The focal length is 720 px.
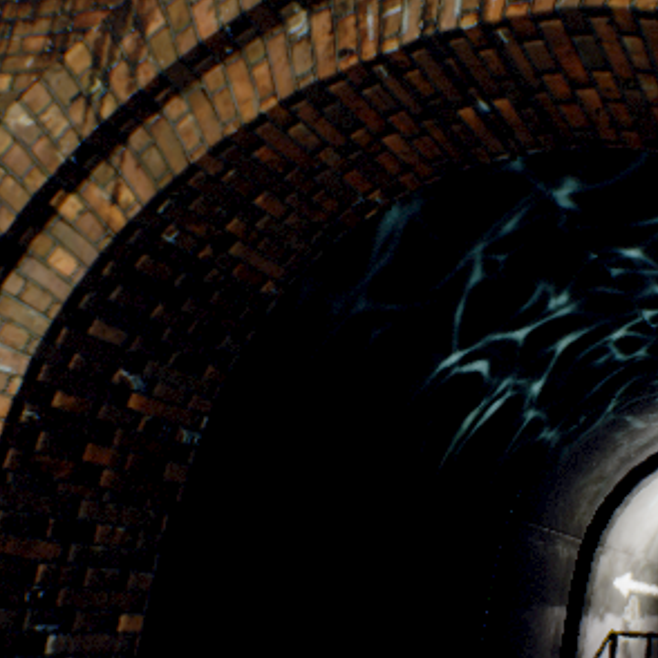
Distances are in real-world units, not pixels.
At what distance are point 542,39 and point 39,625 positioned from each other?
287 centimetres

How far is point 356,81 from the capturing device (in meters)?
2.71

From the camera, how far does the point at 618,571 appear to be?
9.98 metres

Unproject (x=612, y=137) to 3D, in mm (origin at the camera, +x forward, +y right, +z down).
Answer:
(2583, 1040, -677)

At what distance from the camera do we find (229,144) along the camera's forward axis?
2.93m

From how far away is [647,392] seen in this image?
7.07 meters

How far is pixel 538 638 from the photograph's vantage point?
7.92 meters

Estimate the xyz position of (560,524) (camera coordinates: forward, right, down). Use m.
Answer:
(8.18, 2.86, 2.41)

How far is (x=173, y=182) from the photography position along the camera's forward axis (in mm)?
2986

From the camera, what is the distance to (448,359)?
5538 mm

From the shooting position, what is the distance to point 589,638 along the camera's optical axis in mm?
9179

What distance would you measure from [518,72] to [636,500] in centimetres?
865

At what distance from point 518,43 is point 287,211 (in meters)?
1.23

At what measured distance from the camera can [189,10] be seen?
9.81ft

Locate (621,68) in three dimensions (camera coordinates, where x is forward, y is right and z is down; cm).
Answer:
(220, 91, -78)
